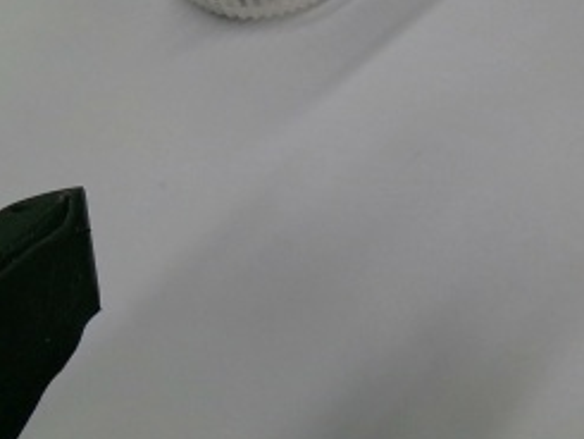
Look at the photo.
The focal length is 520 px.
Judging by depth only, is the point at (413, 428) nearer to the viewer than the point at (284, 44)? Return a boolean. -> True
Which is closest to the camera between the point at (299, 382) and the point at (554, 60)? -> point at (299, 382)
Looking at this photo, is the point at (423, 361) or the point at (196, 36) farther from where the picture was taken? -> point at (196, 36)
